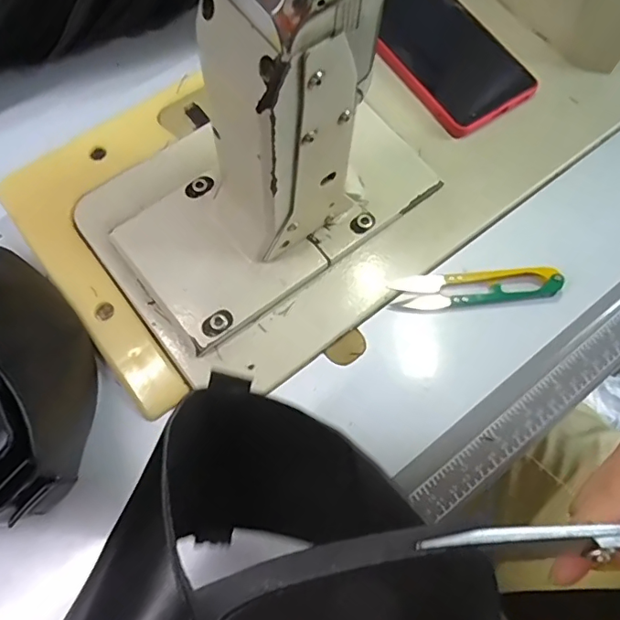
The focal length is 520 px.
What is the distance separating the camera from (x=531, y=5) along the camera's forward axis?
39.8 cm

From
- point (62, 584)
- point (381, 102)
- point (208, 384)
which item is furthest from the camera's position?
point (381, 102)

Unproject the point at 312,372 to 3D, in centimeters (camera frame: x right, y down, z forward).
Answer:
(0.1, 3.7, 31.1)

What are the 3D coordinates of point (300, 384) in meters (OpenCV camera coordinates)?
(-0.006, 0.044, 0.307)

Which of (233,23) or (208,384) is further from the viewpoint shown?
(208,384)

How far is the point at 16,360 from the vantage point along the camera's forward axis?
0.942ft

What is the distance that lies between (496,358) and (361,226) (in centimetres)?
11.5

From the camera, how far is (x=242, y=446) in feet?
0.78

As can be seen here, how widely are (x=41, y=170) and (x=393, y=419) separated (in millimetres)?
280

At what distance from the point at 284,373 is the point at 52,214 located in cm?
18.4

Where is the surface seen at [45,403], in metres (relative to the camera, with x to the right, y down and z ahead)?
(-0.142, 0.050, 0.281)

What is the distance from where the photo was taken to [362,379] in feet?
1.01

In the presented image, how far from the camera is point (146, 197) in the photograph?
0.34 m

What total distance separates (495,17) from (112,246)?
1.127ft

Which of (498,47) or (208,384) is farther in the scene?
(498,47)

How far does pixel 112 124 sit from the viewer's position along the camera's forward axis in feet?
1.20

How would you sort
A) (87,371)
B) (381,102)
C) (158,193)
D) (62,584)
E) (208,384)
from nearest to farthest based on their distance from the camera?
(208,384) < (62,584) < (87,371) < (158,193) < (381,102)

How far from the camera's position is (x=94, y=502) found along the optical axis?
28.3 cm

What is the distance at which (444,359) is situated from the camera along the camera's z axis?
30.9cm

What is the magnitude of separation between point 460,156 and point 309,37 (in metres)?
0.22

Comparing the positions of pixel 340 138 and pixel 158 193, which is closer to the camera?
pixel 340 138

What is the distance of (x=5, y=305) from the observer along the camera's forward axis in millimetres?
300

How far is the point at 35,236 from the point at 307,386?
0.654ft
